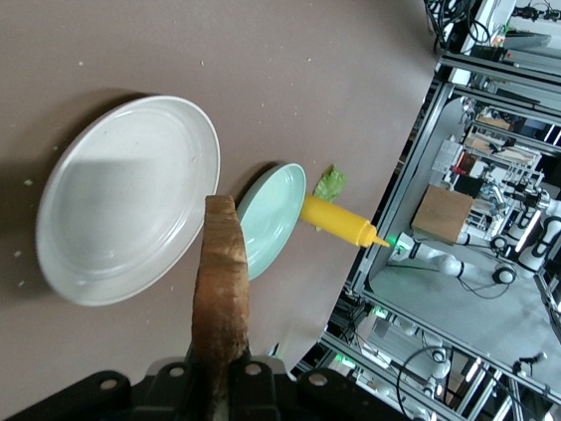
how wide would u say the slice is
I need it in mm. 18 millimeters.
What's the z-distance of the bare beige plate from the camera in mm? 345 millimeters.
